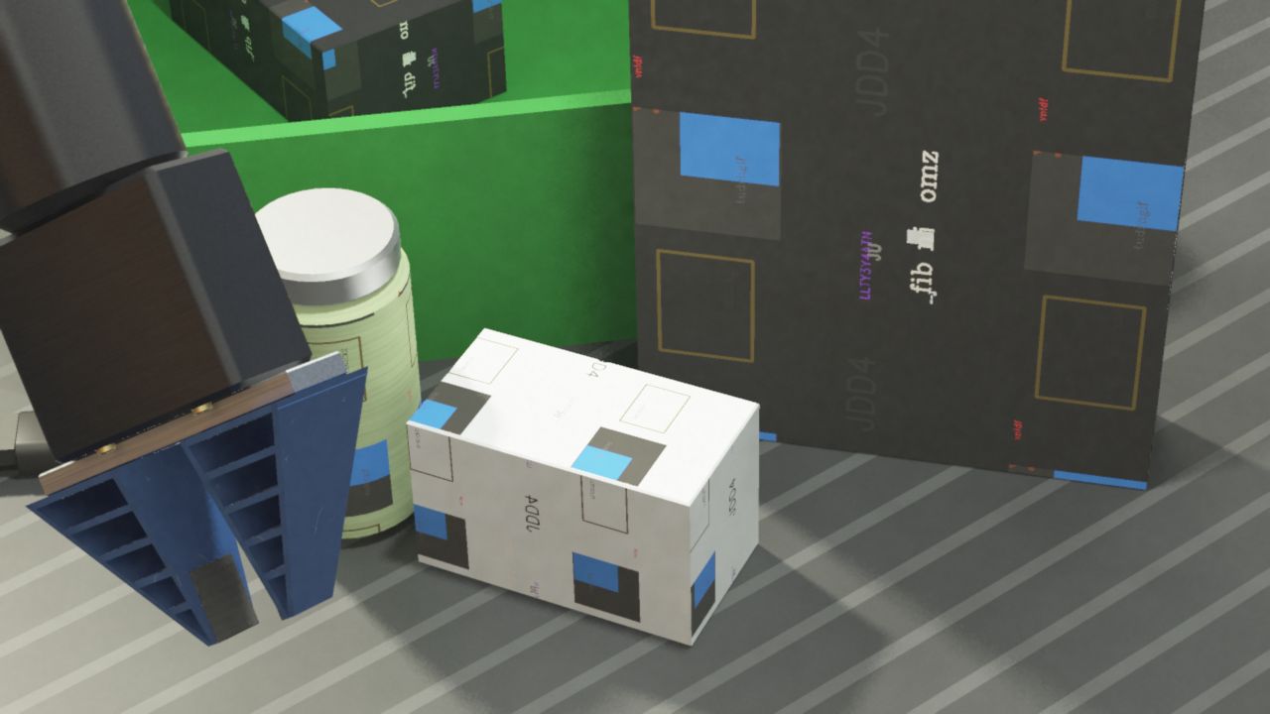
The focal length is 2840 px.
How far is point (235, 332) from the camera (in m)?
0.675
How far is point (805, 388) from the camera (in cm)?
114.1
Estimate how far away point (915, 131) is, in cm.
105.4
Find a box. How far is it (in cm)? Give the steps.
Pixel: (585, 484)
Opposite edges: (406, 436), (757, 534)
Apparent span = sqrt((757 - 406)**2 + (534 - 436)**2) = 364 px
Physical span ~ 14.2 cm
Distance = focal length * physical span / apparent span = 2840 * 14.2 / 364 = 110.8 cm
